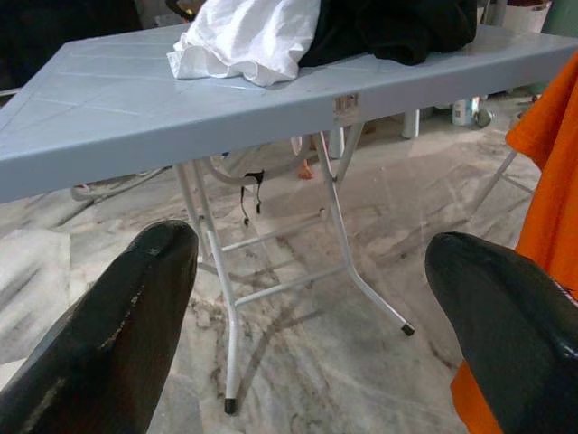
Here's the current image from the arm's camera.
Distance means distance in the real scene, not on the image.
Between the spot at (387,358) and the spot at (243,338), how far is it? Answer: About 392 mm.
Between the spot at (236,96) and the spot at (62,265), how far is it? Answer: About 1246 mm.
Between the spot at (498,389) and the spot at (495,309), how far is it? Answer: About 16 mm.
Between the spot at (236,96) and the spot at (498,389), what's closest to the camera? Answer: The spot at (498,389) is nearer the lens.
